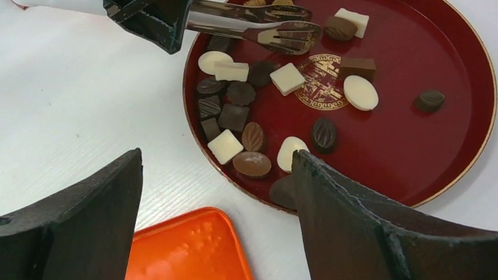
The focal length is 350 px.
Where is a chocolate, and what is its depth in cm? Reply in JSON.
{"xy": [234, 113], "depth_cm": 35.8}
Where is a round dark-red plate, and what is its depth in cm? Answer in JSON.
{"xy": [407, 151], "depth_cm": 32.9}
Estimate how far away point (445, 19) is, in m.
0.371
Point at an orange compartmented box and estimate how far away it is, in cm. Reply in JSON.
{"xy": [189, 273], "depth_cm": 31.4}
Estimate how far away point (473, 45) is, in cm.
34.6
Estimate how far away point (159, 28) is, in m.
0.308
